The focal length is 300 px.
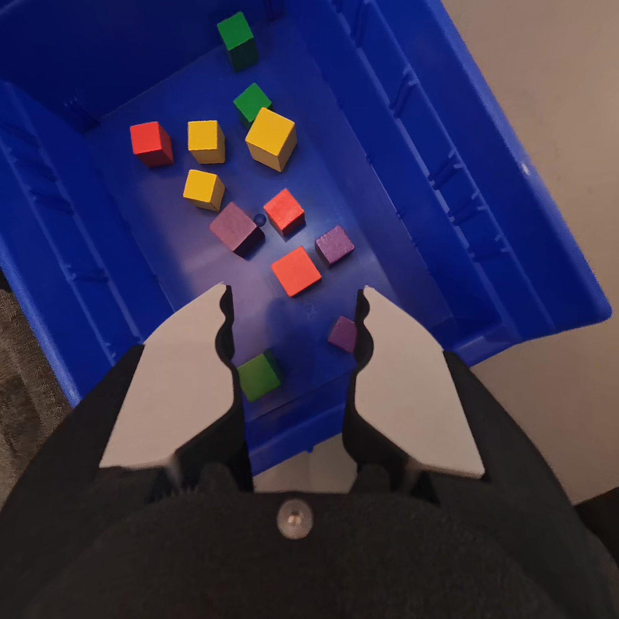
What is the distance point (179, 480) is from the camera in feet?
0.205

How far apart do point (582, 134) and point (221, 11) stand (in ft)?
0.874

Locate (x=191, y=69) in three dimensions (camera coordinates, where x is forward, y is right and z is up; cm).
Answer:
(22.6, -9.0, 18.2)

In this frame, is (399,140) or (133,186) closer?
(399,140)

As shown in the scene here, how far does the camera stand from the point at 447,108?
0.141 meters

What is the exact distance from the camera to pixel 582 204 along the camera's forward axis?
8.78 inches

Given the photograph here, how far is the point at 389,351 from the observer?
0.300 feet

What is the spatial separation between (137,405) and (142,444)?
0.011 m

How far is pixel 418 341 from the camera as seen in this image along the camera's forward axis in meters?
0.096

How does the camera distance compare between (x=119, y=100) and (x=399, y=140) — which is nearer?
(x=399, y=140)

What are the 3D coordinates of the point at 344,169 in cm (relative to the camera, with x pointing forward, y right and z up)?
(22.4, 2.5, 10.3)

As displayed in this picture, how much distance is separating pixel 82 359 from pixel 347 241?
0.163m

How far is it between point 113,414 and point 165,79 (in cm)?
26.3

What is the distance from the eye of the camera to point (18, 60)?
172 mm

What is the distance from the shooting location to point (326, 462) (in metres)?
0.228

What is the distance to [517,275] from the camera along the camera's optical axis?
0.152 meters

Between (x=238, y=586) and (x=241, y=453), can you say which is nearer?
(x=238, y=586)

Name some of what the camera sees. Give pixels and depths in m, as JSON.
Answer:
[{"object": "green cube", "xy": [259, 374], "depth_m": 0.200}]
